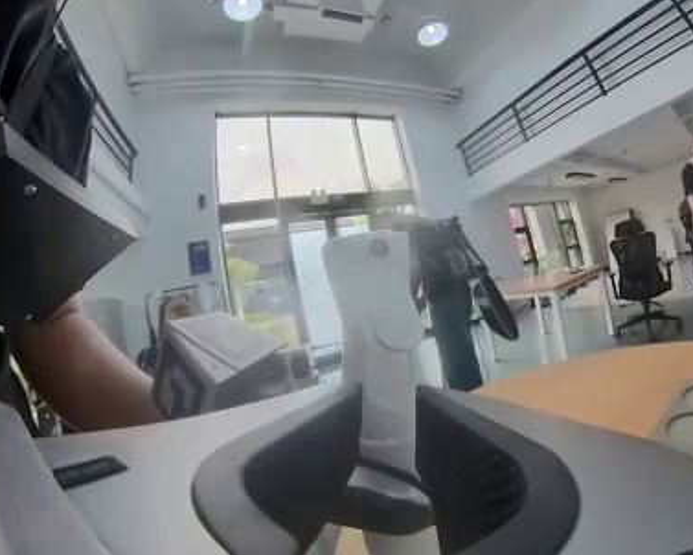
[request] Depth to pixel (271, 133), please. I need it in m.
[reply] 5.785 m.
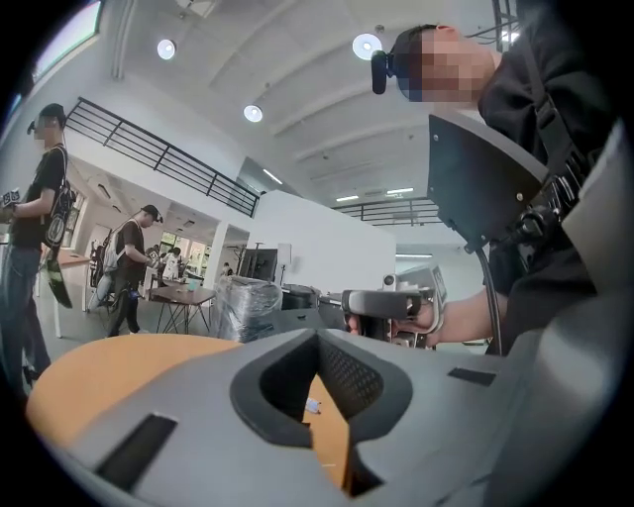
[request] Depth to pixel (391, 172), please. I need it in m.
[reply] 6.860 m.
